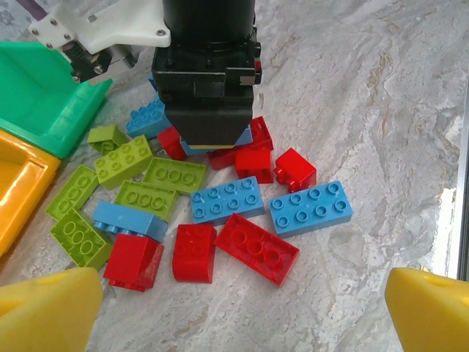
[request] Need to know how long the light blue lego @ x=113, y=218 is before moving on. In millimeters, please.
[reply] About 70 mm
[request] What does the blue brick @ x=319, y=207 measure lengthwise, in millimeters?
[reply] About 63 mm
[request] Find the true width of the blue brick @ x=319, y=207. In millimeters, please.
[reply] About 34 mm
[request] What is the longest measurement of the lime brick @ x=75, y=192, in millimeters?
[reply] About 64 mm
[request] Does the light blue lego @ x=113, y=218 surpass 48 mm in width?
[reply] No
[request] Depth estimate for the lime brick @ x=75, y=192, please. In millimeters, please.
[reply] About 318 mm
